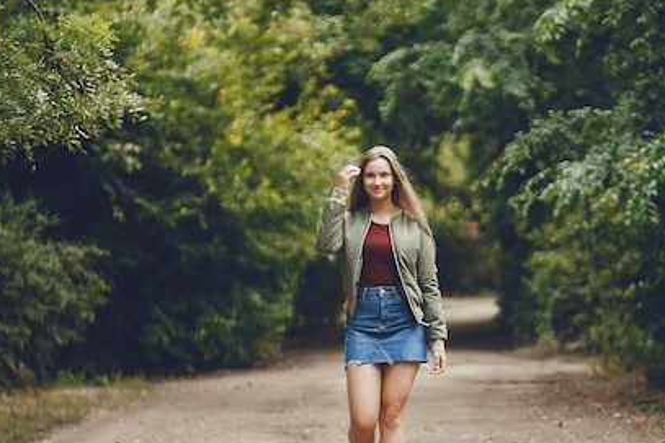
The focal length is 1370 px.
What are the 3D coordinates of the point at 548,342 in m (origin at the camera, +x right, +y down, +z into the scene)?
(4.06, 2.28, 25.70)

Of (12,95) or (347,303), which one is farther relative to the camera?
(12,95)

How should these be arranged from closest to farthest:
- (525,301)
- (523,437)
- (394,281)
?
(394,281) < (523,437) < (525,301)

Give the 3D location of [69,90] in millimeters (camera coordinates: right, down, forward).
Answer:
(-1880, -935, 9834)

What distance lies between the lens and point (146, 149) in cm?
2016

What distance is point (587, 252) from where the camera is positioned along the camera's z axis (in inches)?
713

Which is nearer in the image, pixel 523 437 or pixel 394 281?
pixel 394 281

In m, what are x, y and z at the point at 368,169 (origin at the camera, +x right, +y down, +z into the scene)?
(0.21, -0.30, 7.96)

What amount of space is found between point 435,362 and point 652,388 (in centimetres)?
819

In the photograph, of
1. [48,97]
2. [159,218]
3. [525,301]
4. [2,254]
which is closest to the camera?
[48,97]

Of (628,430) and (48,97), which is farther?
(628,430)

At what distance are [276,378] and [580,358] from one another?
230 inches

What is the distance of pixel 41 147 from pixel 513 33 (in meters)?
6.87

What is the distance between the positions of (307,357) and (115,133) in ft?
28.0

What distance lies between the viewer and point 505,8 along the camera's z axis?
18.7 metres

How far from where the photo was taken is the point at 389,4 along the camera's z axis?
1840 centimetres

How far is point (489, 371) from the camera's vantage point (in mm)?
21931

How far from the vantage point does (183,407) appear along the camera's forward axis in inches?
651

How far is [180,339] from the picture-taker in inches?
858

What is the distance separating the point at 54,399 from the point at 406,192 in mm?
9196

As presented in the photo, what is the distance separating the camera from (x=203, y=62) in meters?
19.9

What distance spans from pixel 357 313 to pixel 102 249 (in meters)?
13.2

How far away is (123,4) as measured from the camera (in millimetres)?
16955
